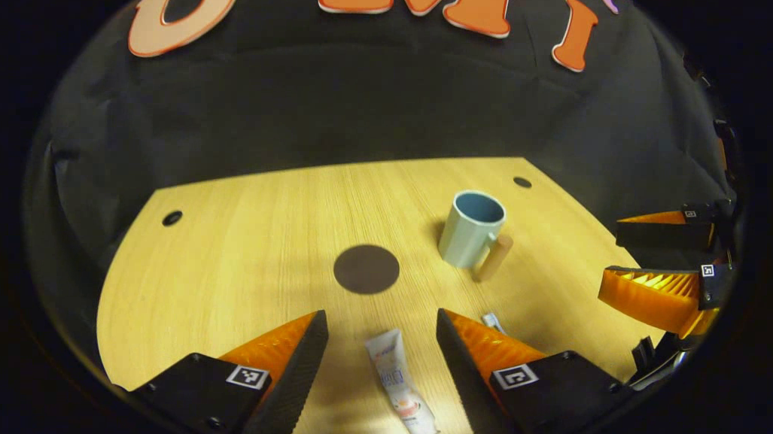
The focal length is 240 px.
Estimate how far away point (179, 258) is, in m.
0.289
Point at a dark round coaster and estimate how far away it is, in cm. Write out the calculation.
Position in the image: (366, 264)
Opposite edges: (333, 269), (399, 269)
Apparent span = 399 - 333 = 66 px
Physical span: about 9.0 cm
Depth = focal length * physical span / apparent span = 240 * 9.0 / 66 = 32.7 cm
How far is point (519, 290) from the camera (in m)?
0.295
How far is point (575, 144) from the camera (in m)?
0.556
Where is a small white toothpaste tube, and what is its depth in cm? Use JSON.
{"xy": [386, 349], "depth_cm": 21.7}
